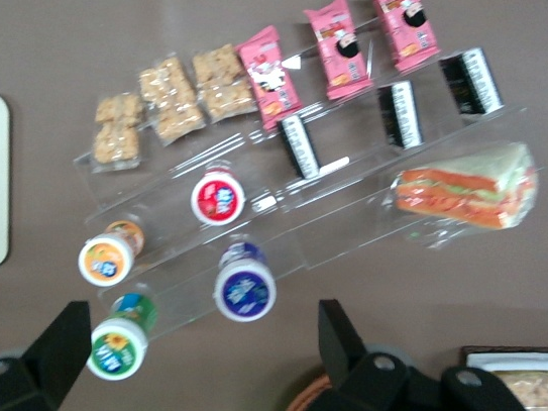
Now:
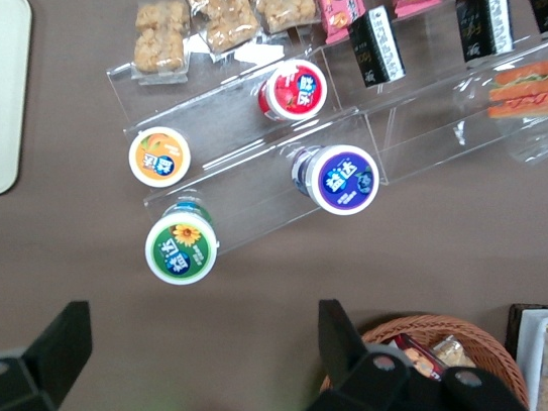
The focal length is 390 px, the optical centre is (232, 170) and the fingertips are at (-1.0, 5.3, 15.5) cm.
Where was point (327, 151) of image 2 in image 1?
[229, 270]
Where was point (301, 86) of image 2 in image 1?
[219, 197]
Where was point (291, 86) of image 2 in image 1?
[211, 198]
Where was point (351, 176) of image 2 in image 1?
[249, 290]
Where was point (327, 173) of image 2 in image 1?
[228, 289]
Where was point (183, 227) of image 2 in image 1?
[114, 335]
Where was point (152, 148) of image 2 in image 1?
[98, 256]
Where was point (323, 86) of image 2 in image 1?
[239, 196]
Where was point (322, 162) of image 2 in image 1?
[224, 279]
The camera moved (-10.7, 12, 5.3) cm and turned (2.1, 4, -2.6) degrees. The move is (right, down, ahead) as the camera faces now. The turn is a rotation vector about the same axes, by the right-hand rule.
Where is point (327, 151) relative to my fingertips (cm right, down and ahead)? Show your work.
In image 1: (229, 270)
Lens distortion: small
With the camera's turn undone = (229, 270) rotated by (-2.1, -4, 2.6) degrees = (197, 285)
Disparity in y = 285 - 151 = 134 px
Pixels from centre = 285 - 170 = 115 px
Depth = (focal length * move down - pixels from centre * move ahead) / disparity = (390 * 12 - 115 * 5.3) / 134 = (4680 - 609.5) / 134 = 4070.5 / 134 = 30.4 cm
Right of the camera = (x - centre x) * depth / focal length = (327 - 232) * 30.4 / 390 = 7.4 cm
Down from the camera = (y - centre y) * depth / focal length = (151 - 170) * 30.4 / 390 = -1.5 cm
Offset = (right, down, depth) - fingertips = (7.4, -1.5, 30.4) - (-1.0, 5.3, 15.5) = (8.4, -6.8, 14.9) cm
If I closed now, would that point be between the fingertips? no
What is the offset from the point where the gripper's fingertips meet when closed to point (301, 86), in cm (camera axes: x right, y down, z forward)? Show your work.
In image 1: (219, 197)
Lens distortion: small
With the camera's turn undone = (219, 197) rotated by (-2.1, -4, 2.6) degrees = (190, 210)
Disparity in y = 210 - 86 = 124 px
Pixels from centre = 210 - 170 = 40 px
Depth = (focal length * move down - pixels from centre * move ahead) / disparity = (390 * 12 - 40 * 5.3) / 124 = (4680 - 212) / 124 = 4468 / 124 = 36.0 cm
Right of the camera = (x - centre x) * depth / focal length = (301 - 232) * 36.0 / 390 = 6.4 cm
Down from the camera = (y - centre y) * depth / focal length = (86 - 170) * 36.0 / 390 = -7.8 cm
Offset = (right, down, depth) - fingertips = (6.4, -7.8, 36.0) - (-1.0, 5.3, 15.5) = (7.4, -13.1, 20.5) cm
If I closed now, would that point be between the fingertips? no
